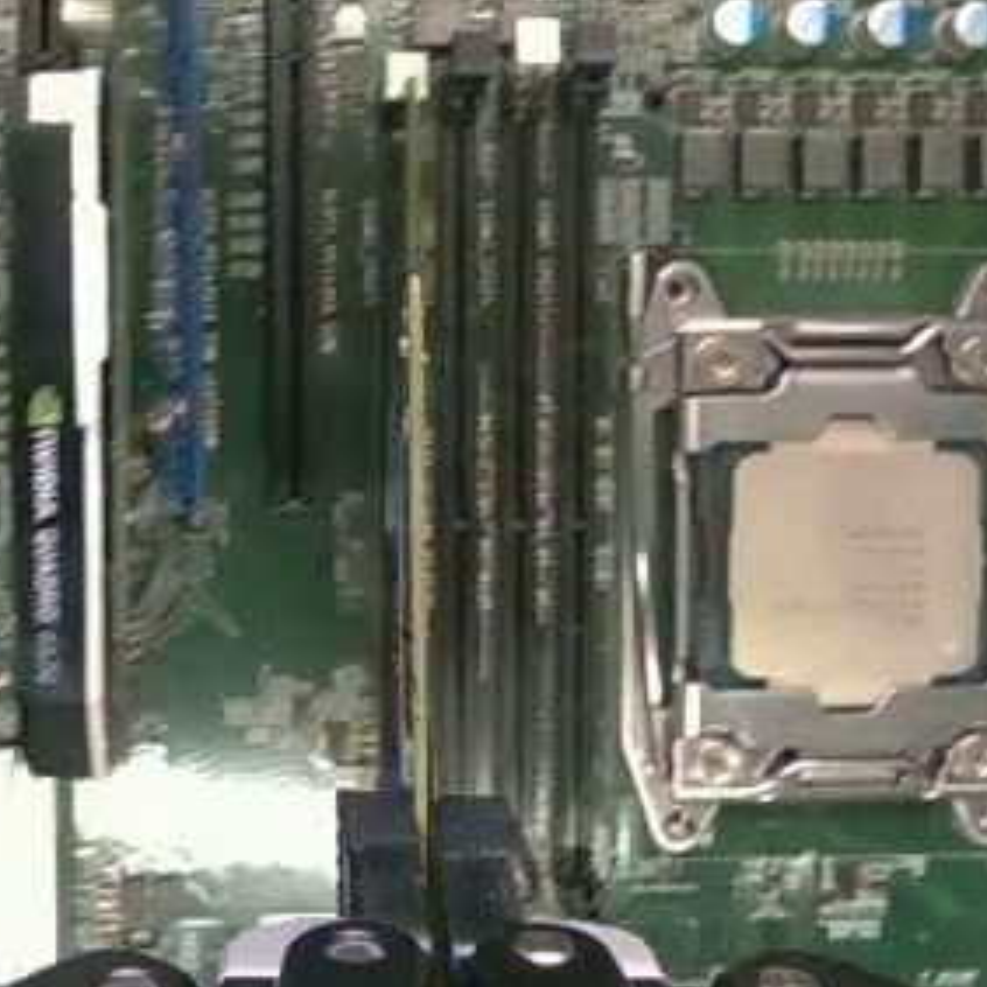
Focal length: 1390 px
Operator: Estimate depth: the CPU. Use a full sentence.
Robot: The CPU sits 0.24 m from the camera.
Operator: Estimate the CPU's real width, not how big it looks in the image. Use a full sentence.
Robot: A gripper closing on the CPU needs an opening of about 0.04 m.
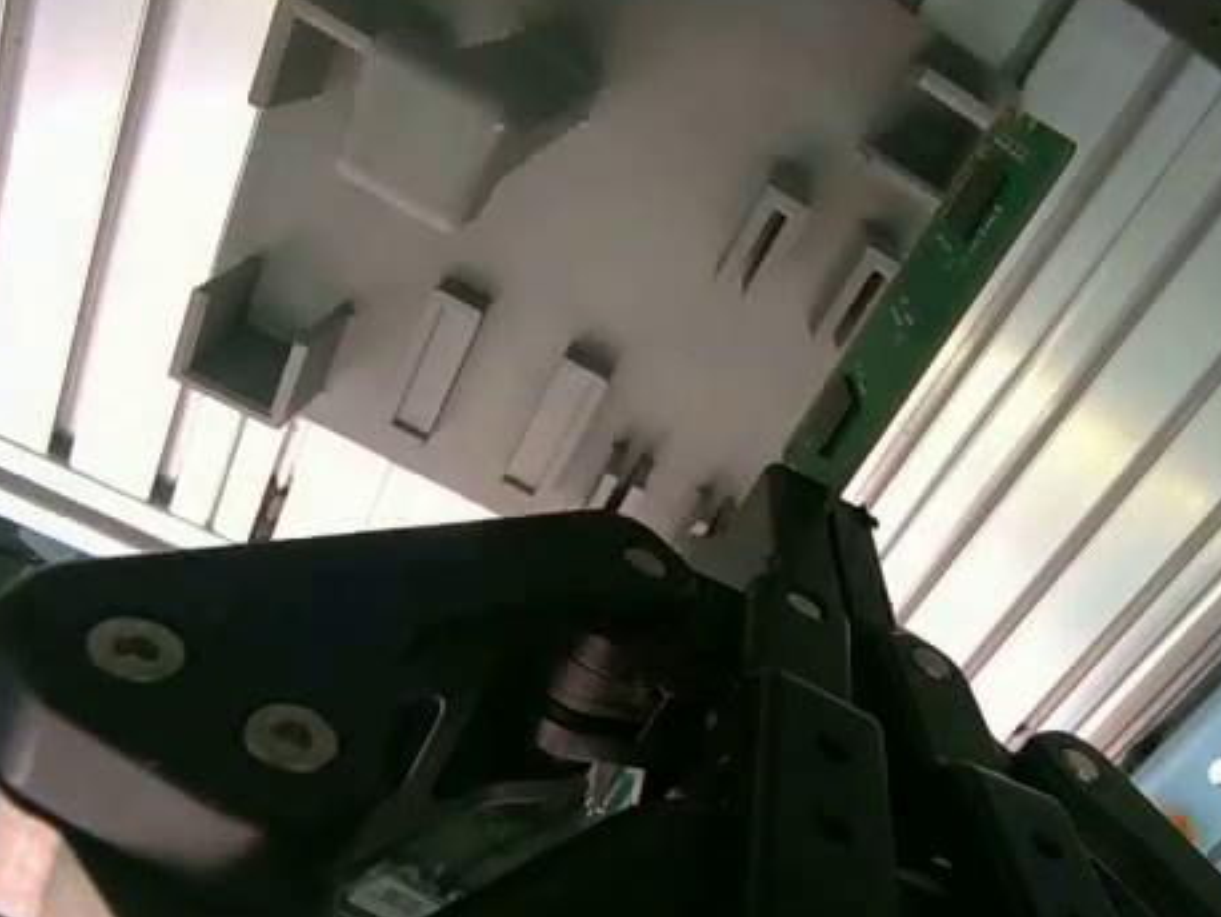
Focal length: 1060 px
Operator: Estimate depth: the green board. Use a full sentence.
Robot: The green board sits 0.17 m from the camera.
